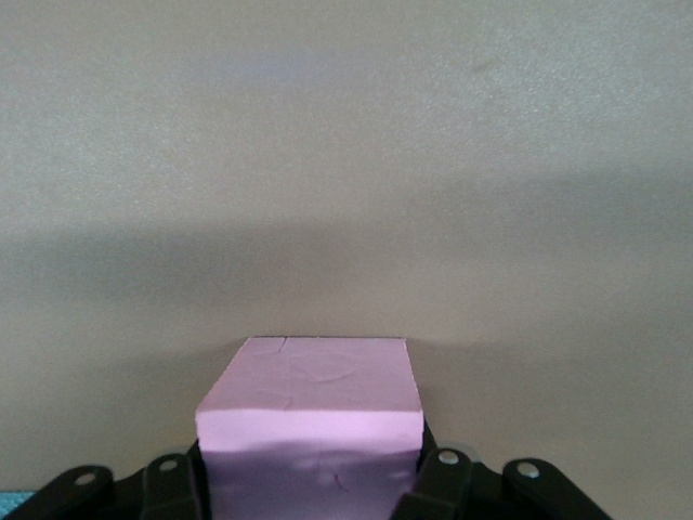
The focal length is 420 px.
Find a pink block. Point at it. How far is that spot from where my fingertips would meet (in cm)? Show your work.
Where the fingertips would meet: pixel (321, 414), depth: about 16.4 cm
Pink block: pixel (311, 421), depth: about 10.8 cm
Forward = object depth - fingertip depth = 10.8 - 16.4 = -5.6 cm
Right of the fingertips: about 0.1 cm
Down from the fingertips: about -1.8 cm
Straight-line distance = sqrt(forward^2 + right^2 + down^2) = sqrt((-5.6)^2 + 0.1^2 + (-1.8)^2) = 5.9 cm
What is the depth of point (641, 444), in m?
0.18
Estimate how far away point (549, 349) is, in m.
0.17
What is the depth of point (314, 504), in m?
0.11
